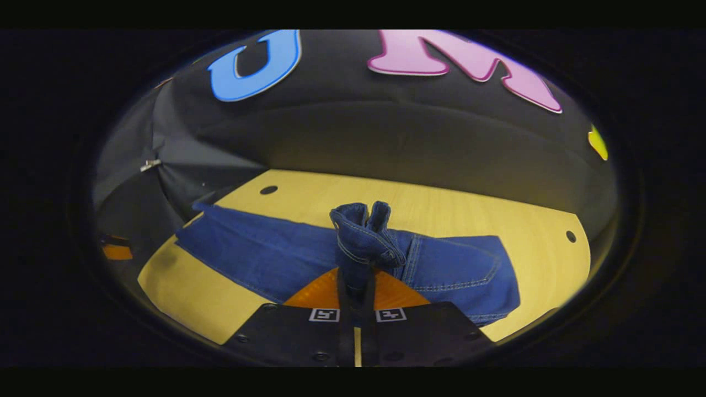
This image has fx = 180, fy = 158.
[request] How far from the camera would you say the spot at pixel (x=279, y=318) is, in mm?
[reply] 63
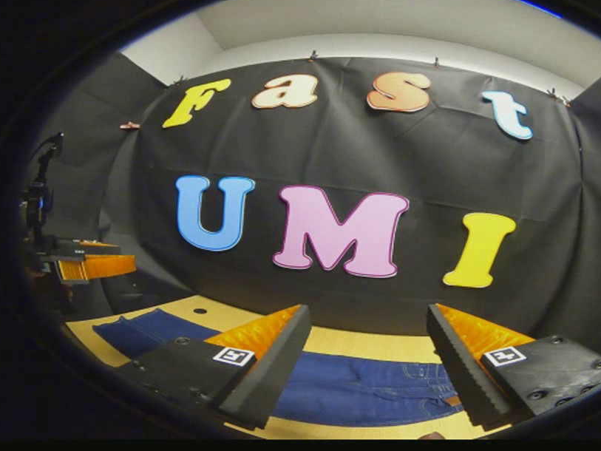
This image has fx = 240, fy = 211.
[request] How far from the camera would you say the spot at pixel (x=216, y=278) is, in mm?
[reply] 795
